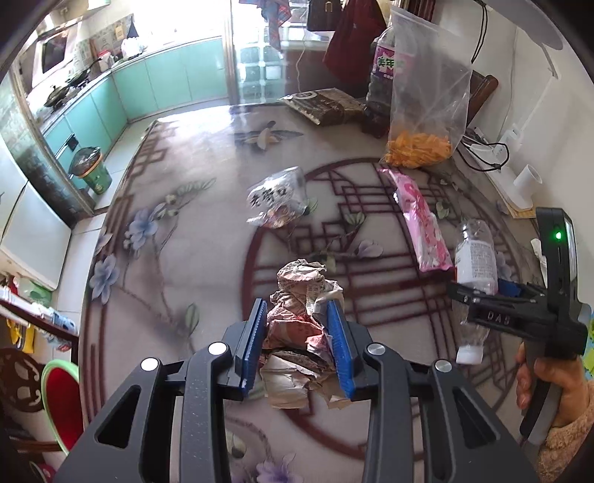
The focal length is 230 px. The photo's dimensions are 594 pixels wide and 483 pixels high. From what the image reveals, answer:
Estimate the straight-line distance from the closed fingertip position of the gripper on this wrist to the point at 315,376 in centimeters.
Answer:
4.2

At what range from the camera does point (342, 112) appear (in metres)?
0.360

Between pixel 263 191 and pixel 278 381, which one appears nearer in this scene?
pixel 278 381

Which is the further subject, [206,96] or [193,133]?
[206,96]

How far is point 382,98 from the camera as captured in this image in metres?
0.304

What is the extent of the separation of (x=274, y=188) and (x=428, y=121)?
281mm

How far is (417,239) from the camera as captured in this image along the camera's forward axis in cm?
23.9

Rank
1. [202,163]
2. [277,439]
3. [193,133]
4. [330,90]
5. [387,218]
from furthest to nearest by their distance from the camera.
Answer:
[330,90]
[193,133]
[202,163]
[387,218]
[277,439]

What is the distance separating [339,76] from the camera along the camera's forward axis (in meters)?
0.708

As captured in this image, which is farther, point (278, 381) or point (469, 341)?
point (469, 341)

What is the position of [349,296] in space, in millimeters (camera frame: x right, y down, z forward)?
(53, 48, 227)

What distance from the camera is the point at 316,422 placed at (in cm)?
16.5

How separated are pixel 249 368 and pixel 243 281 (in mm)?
160

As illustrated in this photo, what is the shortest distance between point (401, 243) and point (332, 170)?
0.143 meters

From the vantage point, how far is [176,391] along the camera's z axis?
0.063m

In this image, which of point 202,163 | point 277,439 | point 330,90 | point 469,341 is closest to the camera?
point 277,439

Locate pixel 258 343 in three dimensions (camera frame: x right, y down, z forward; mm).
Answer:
(-17, 41, 93)

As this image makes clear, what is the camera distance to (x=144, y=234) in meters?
0.250

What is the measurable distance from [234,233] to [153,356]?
166 mm

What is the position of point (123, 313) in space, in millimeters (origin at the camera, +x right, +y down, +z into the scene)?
(-201, 72, 200)

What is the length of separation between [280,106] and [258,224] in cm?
31.1

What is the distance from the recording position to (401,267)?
0.806 ft

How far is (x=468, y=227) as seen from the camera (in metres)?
0.220

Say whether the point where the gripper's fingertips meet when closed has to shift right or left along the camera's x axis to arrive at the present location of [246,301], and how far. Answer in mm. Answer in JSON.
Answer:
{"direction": "left", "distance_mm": 50}

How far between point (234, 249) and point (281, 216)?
64 mm

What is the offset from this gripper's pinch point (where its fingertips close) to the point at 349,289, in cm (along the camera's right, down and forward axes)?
(5.4, 0.6, 10.0)

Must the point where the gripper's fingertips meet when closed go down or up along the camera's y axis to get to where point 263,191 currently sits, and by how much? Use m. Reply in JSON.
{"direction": "up", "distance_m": 0.099}
